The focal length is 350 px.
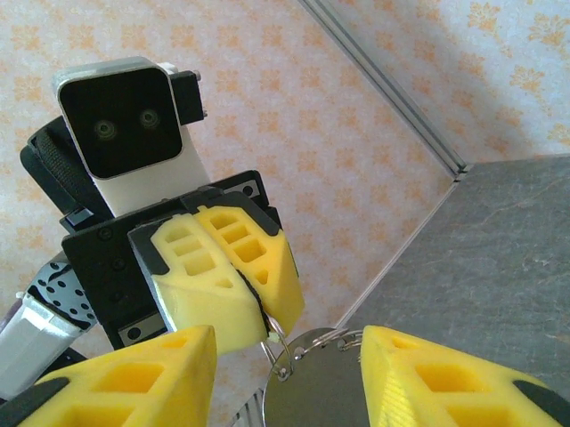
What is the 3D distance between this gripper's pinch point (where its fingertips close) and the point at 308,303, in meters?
0.76

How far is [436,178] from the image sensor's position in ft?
2.89

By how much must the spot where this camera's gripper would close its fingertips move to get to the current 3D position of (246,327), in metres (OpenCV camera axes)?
(-0.014, 0.001, 0.015)

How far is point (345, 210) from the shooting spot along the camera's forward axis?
83.1cm

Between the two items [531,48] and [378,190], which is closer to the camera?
[531,48]

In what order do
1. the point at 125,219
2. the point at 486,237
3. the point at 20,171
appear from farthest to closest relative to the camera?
1. the point at 20,171
2. the point at 486,237
3. the point at 125,219

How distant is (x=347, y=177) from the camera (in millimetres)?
824

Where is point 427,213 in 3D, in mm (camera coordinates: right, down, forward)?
(354, 9, 883)

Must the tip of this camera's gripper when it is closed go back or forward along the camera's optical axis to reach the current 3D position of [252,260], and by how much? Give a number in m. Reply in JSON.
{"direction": "forward", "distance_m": 0.038}

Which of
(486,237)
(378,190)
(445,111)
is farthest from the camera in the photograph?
(378,190)

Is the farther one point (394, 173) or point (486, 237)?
point (394, 173)

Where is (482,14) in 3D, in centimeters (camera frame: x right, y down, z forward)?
(29.4, -29.8, 52.4)

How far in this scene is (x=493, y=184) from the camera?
0.70 metres

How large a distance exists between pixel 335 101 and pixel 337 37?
0.14 m

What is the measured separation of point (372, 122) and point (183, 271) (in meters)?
0.78

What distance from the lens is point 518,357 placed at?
0.42m

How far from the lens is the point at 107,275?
15.5cm

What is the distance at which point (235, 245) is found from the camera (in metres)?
0.13

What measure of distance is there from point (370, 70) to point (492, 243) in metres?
0.45

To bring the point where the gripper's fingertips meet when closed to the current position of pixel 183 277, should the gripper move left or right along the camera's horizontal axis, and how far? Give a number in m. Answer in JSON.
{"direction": "left", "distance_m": 0.036}

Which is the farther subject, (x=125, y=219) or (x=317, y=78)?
(x=317, y=78)

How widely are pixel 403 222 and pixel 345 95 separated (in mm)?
342

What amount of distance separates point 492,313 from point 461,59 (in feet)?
1.43

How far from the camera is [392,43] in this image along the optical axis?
2.328ft

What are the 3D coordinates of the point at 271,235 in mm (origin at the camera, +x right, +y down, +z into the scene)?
(-7, 10, 135)

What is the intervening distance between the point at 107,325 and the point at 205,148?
61.7 cm

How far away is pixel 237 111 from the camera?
750mm
